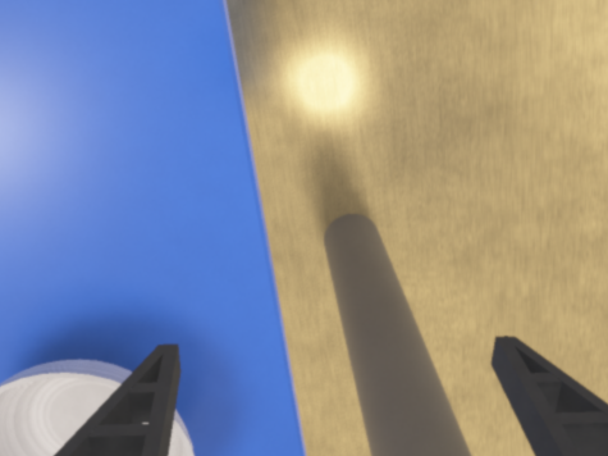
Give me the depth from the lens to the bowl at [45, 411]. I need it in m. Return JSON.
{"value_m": 0.378}

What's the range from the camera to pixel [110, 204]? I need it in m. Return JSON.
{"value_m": 0.334}

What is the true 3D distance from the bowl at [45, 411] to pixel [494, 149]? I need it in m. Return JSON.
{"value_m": 0.817}

